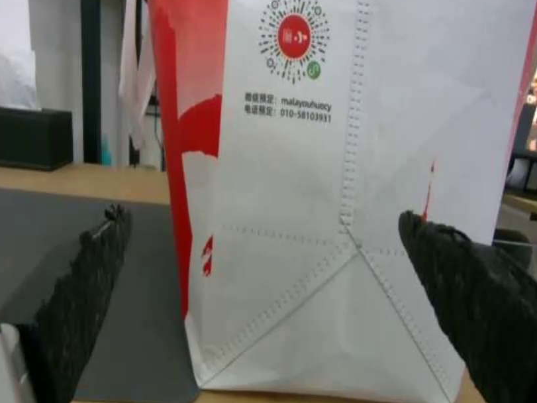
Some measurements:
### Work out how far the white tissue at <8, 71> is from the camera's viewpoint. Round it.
72 centimetres

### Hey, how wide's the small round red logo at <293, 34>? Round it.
2 centimetres

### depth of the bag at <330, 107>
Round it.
21 centimetres

